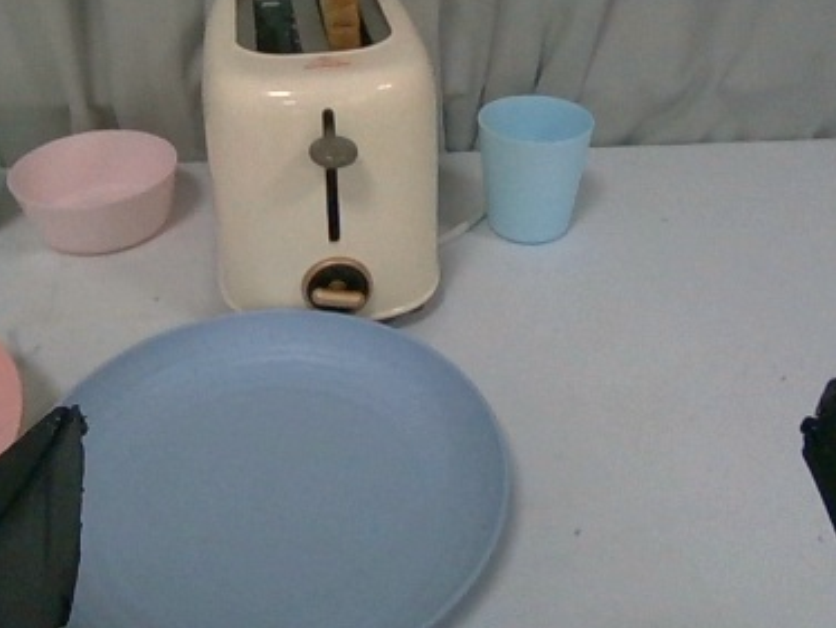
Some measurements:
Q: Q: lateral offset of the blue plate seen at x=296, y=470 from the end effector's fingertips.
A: 3.0 cm left
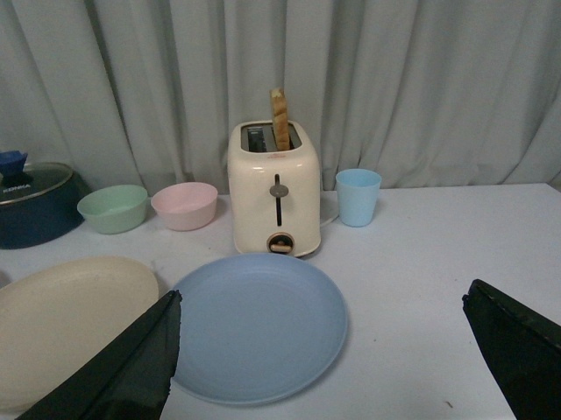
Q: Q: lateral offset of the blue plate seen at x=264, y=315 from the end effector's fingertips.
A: 3.0 cm left
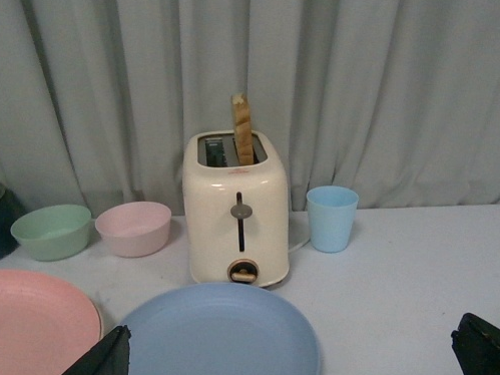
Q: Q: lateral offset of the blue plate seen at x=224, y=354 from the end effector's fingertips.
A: 3.0 cm left
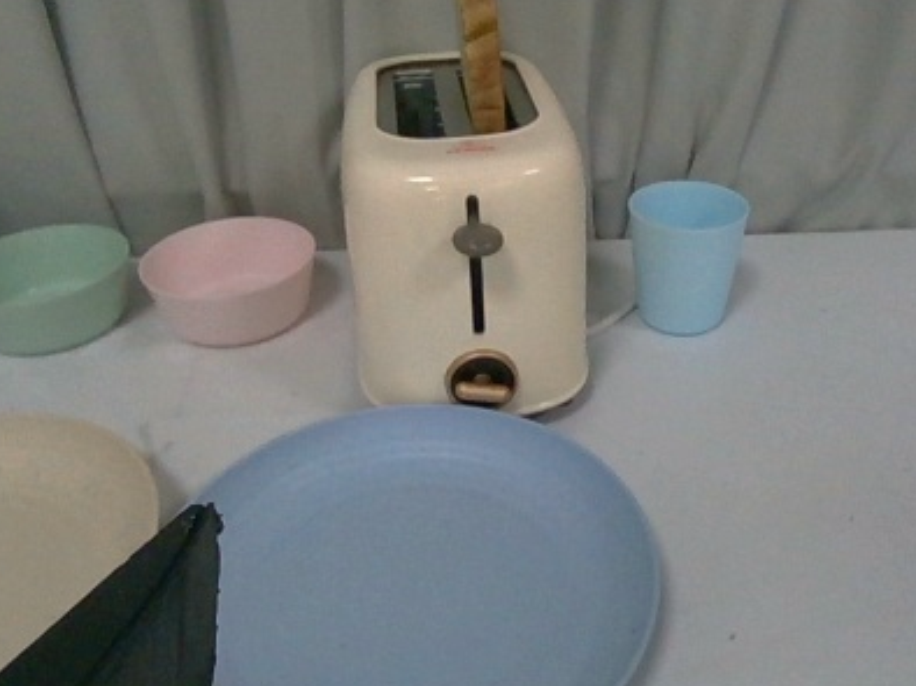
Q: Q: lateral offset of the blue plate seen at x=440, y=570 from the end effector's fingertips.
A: 3.0 cm left
